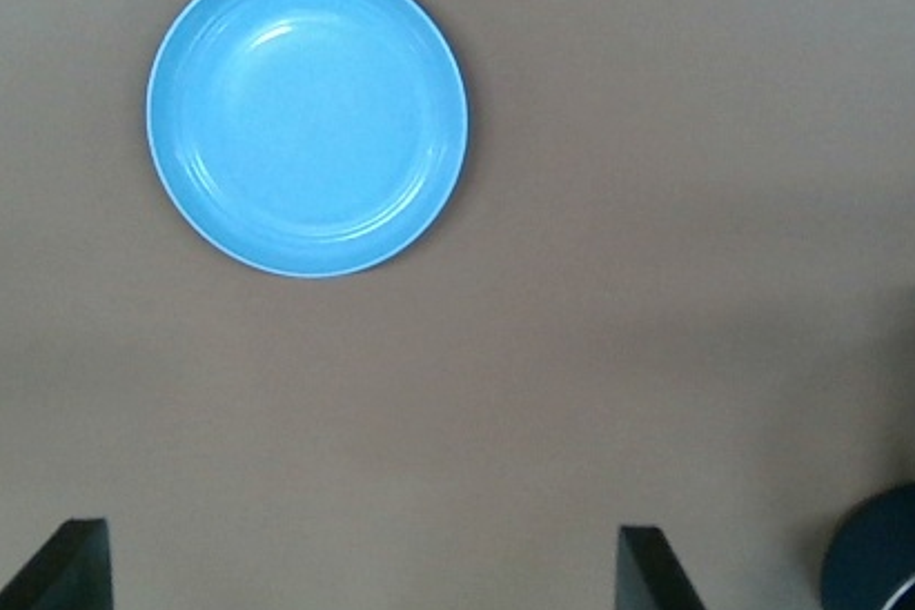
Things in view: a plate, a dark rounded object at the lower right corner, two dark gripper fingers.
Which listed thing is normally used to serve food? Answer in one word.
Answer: Plate
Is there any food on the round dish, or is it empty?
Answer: The dish is empty.
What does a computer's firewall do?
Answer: Filters network traffic
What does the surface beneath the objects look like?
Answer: It is a plain, flat, brownish-grey surface.
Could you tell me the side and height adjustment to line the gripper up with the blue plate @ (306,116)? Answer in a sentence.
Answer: Translate 6.4 centimeters to the left and 8.8 centimeters up.
